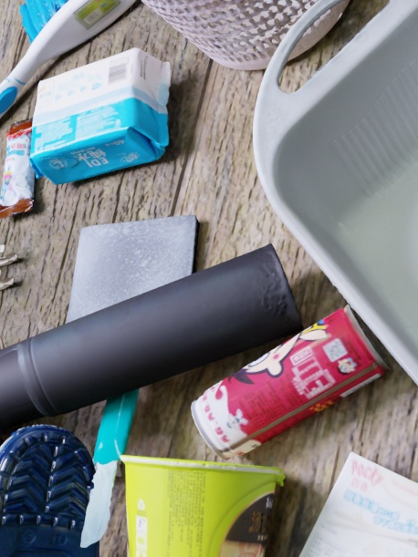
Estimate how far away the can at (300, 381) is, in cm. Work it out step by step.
Opposite edges: (200, 435), (368, 338)
Actual size ≈ 13.6 cm
Size in the image = √((368 - 200)² + (435 - 338)²) = 194 px
Focal length ≈ 840 px
Distance = focal length × actual size / size in the image = 840 × 13.6 / 194 = 58.9 cm
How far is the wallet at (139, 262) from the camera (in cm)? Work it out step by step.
Opposite edges: (65, 321), (195, 216)
Actual size ≈ 14.2 cm
Size in the image = √((195 - 65)² + (321 - 216)²) = 167 px
Distance = focal length × actual size / size in the image = 840 × 14.2 / 167 = 71.4 cm
